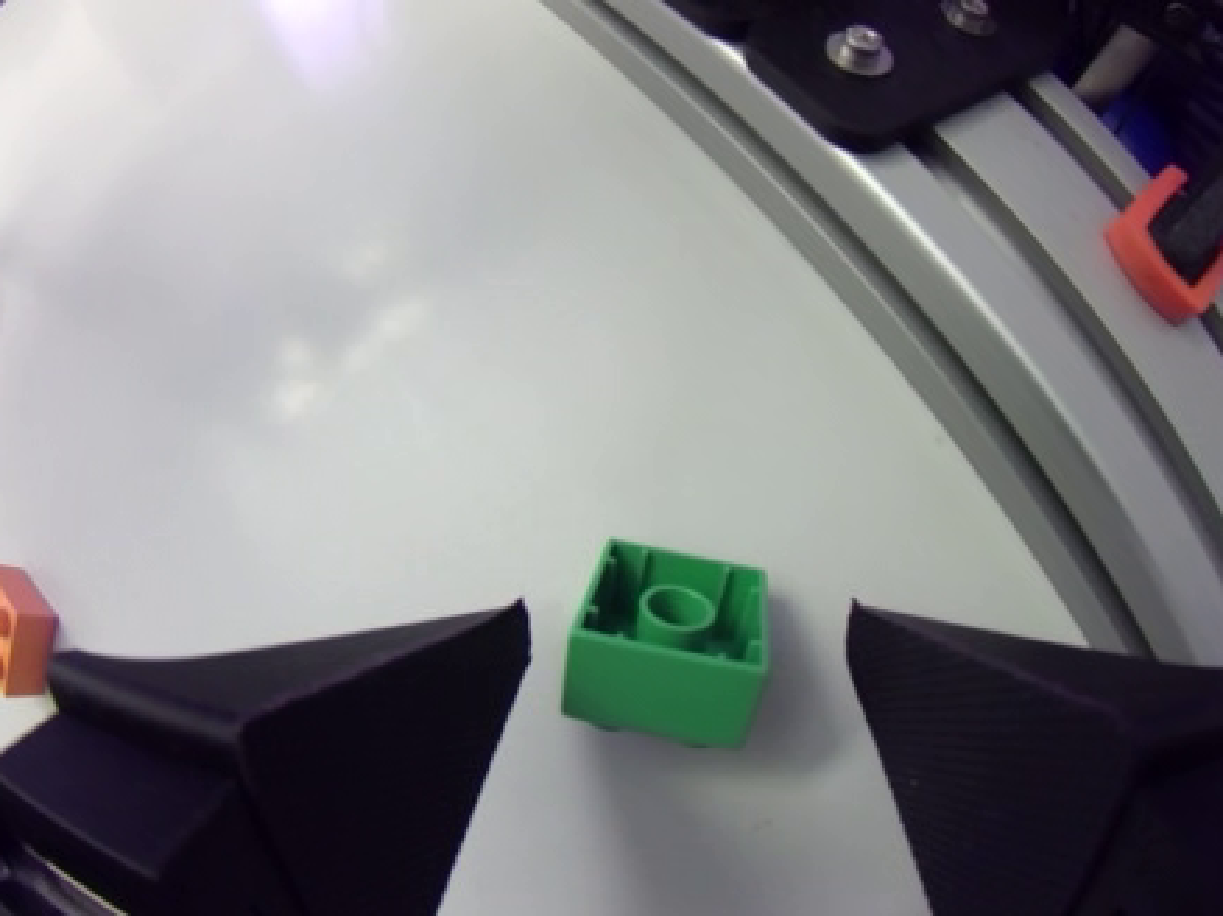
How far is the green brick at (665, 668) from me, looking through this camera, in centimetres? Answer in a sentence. The green brick at (665, 668) lies at roughly 9.7cm from the camera.
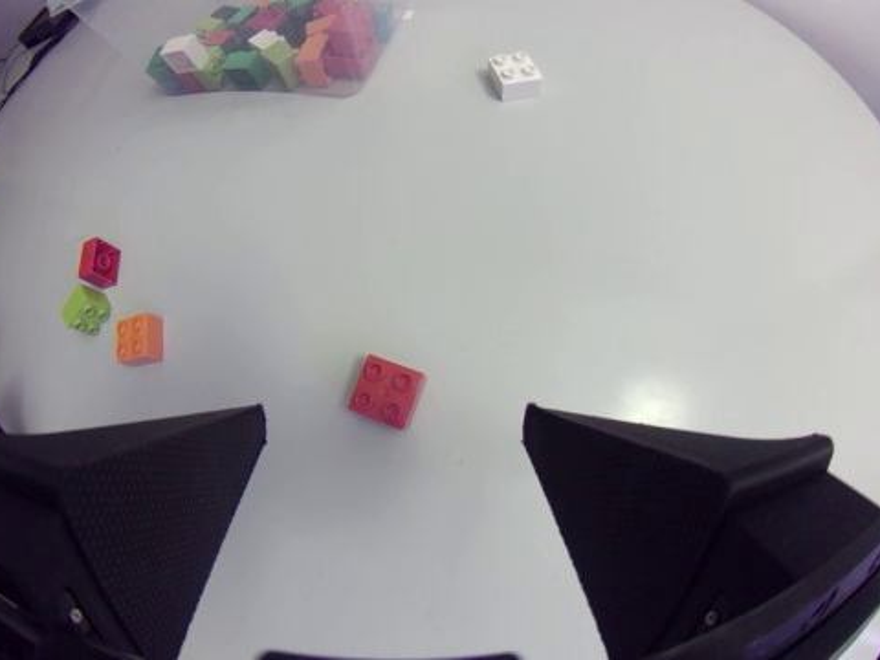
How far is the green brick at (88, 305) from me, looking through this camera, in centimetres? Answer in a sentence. The green brick at (88, 305) lies at roughly 25.4cm from the camera.
